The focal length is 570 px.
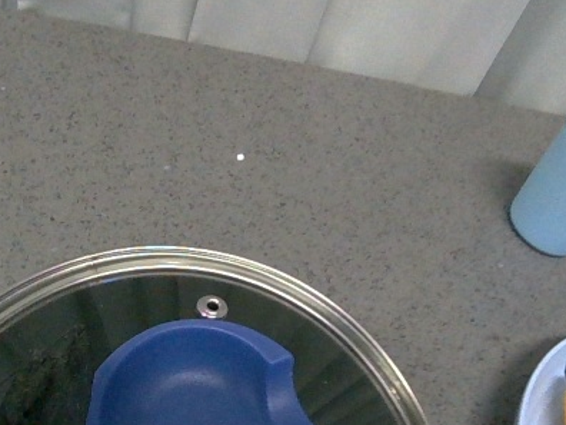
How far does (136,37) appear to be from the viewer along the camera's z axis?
43.0cm

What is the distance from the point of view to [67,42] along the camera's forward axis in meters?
0.404

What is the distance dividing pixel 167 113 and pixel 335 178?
4.78 inches

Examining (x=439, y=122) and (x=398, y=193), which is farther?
(x=439, y=122)

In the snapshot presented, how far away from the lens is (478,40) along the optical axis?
0.483 metres

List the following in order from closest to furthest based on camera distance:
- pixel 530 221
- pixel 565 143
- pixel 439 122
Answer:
pixel 565 143, pixel 530 221, pixel 439 122

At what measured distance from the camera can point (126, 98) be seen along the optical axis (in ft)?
1.262

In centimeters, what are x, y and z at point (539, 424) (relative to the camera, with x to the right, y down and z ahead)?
(13.7, 11.3, 29.9)

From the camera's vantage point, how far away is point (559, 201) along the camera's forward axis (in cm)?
38.1

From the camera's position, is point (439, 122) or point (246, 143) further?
point (439, 122)

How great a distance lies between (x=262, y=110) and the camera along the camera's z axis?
42.0cm

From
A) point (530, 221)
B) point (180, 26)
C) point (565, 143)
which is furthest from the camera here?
point (180, 26)

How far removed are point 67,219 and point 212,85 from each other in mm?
162

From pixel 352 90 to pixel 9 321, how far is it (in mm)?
360

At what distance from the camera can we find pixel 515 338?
0.350 metres

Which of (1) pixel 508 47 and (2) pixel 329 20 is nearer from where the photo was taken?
(2) pixel 329 20

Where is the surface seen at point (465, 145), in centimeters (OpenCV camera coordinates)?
(14.9, -5.4, 47.2)

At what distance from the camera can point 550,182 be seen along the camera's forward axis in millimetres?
383

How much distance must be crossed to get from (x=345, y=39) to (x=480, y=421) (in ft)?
1.008

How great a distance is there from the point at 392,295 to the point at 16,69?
0.918 feet

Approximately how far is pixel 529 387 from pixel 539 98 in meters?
0.348

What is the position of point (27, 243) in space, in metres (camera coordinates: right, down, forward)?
(-0.131, 0.016, 0.290)

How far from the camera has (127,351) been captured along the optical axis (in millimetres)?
123
